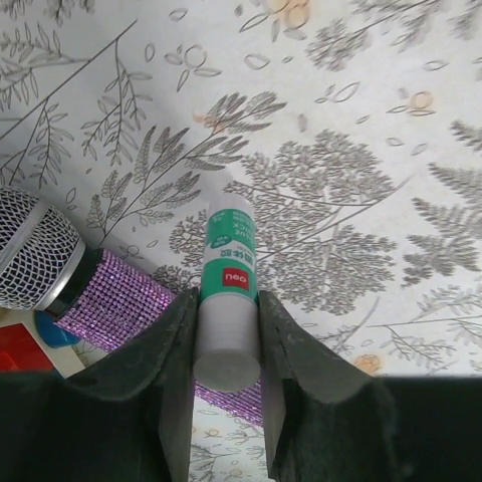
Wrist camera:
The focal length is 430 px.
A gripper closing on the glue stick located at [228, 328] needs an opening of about 1.7 cm.
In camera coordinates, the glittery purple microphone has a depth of 16.6 cm.
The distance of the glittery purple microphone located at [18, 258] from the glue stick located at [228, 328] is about 9.5 cm.
